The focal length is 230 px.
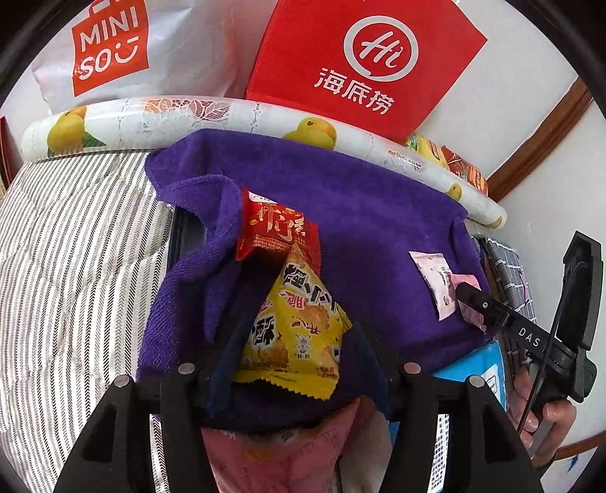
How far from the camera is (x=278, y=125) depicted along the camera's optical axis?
0.179m

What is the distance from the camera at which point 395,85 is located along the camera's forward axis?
0.626 feet

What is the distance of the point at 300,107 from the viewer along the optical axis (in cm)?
22.1

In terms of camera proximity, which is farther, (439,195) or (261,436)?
(439,195)

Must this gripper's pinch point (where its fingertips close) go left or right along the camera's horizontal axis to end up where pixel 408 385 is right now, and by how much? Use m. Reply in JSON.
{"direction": "right", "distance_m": 0.036}

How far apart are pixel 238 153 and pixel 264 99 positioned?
90mm

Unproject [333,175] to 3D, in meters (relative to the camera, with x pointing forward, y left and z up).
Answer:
(0.219, -0.034, 0.088)

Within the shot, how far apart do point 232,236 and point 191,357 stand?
68mm

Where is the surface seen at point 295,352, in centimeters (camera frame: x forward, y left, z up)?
(9.1, 0.2, -3.6)

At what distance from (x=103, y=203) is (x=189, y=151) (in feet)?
0.281

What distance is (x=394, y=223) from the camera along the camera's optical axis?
0.242m

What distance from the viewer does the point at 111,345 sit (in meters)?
0.100

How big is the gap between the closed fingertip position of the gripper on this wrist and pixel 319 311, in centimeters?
2.3

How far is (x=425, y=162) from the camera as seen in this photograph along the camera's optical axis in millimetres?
254

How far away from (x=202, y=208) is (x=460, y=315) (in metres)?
0.266

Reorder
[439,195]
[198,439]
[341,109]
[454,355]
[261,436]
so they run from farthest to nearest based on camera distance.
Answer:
[439,195], [341,109], [454,355], [261,436], [198,439]

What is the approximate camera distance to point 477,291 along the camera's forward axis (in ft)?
0.542

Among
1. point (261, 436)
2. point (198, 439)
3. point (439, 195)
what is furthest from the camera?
point (439, 195)

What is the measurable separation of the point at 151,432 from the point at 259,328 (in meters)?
0.095

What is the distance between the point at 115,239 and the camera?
0.423ft

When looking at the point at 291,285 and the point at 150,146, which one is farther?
the point at 150,146

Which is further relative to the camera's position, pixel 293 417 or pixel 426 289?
pixel 426 289

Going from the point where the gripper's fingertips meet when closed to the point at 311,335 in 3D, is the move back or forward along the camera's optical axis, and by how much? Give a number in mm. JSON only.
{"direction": "back", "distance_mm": 35}

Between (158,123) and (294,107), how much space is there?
148 millimetres

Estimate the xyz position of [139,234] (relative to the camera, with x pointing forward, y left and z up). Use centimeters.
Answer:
(13.9, 11.5, 2.1)

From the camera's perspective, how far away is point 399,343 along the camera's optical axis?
0.170 metres

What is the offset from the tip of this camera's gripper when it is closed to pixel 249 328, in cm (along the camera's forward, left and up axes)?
(-2.2, 2.4, 0.3)
